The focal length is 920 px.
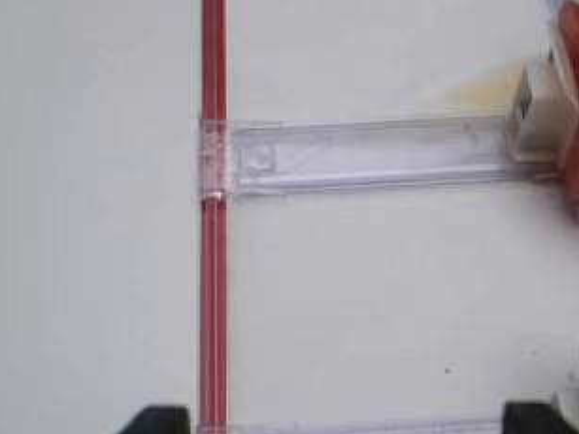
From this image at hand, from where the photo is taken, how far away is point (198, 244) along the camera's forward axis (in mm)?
382

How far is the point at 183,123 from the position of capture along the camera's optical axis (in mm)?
415

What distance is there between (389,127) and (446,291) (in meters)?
0.084

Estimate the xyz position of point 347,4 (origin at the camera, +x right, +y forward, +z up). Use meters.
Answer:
(0.028, 0.449, 0.102)

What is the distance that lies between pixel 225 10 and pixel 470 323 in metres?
0.197

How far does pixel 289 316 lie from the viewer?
36.2 cm

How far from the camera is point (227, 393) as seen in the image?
34.6cm

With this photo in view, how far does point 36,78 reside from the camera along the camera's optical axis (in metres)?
0.433

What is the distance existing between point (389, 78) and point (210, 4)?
9.6cm

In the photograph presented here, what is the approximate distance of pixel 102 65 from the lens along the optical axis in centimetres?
43.5

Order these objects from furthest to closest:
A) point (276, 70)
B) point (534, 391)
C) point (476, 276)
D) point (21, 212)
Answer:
point (276, 70) > point (21, 212) > point (476, 276) > point (534, 391)

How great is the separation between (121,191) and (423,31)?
160mm

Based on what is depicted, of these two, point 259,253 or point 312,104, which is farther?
point 312,104

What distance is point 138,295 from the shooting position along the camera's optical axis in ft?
1.215

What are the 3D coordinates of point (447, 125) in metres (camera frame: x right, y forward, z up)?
(0.070, 0.408, 0.041)

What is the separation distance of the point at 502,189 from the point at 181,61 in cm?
15.9

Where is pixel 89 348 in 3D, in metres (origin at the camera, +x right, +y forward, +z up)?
(-0.077, 0.359, -0.051)

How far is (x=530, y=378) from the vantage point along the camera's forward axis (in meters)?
0.343

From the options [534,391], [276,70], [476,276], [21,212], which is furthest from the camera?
[276,70]

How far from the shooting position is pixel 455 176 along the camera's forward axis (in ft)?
1.290

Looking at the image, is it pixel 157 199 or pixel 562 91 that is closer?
pixel 562 91

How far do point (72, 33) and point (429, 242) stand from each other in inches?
7.82

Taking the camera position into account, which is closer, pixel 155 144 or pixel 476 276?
pixel 476 276
